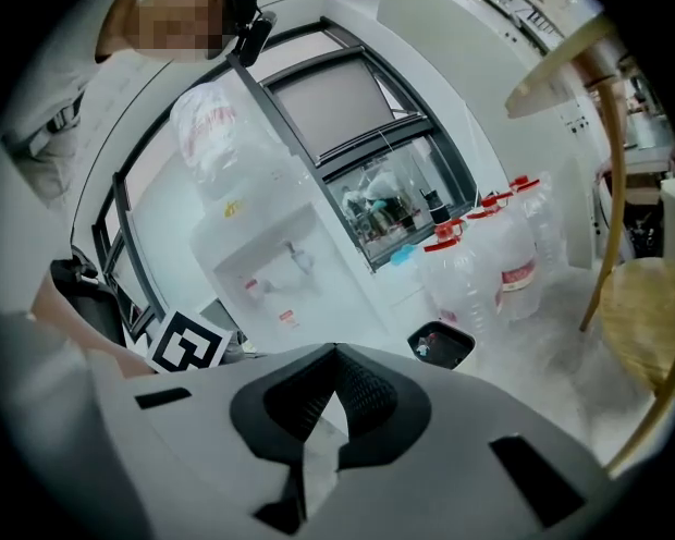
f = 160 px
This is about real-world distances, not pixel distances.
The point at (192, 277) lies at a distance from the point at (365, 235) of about one hundred thirty-six centimetres.
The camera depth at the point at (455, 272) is forty-six centimetres.
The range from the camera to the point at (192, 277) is one hundred four centimetres.
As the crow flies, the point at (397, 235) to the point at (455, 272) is seventy-five centimetres.
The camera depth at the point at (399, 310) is sixty-nine centimetres.
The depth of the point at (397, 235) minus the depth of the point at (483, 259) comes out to seventy-three centimetres.
